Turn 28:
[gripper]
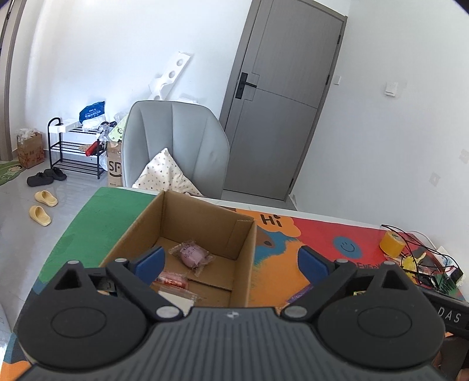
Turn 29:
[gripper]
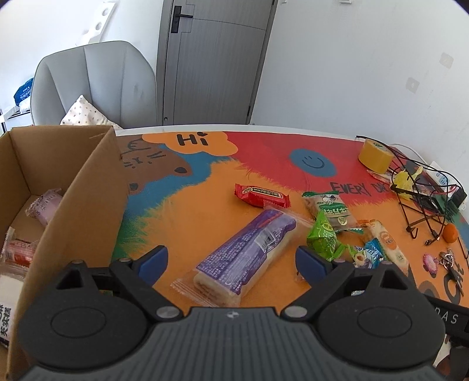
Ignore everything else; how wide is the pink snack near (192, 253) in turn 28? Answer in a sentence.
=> The physical width of the pink snack near (192, 253) in turn 28 comes out to 1.4in.
